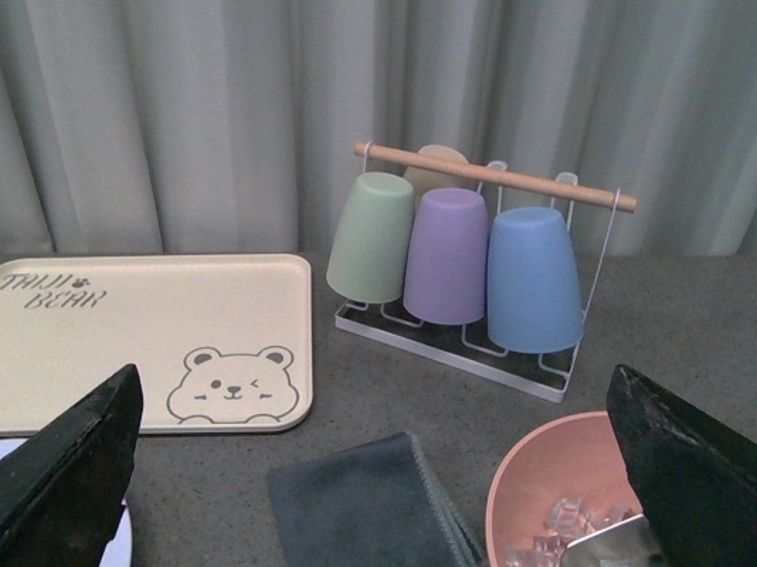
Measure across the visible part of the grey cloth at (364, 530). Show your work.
True size ≈ 12.3 cm
Edge pixels: (284, 553), (453, 505)
Size in pixels = √((453 − 284)² + (553 − 505)²) = 176 px
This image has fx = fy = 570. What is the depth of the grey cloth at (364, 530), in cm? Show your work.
Depth = focal length × true size ÷ size in pixels = 570 × 12.3 ÷ 176 = 39.8 cm
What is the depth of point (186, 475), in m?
0.43
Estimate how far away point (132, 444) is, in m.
0.10
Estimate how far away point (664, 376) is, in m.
0.53
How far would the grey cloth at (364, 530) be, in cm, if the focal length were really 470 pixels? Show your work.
Depth = focal length × true size ÷ size in pixels = 470 × 12.3 ÷ 176 = 32.8 cm
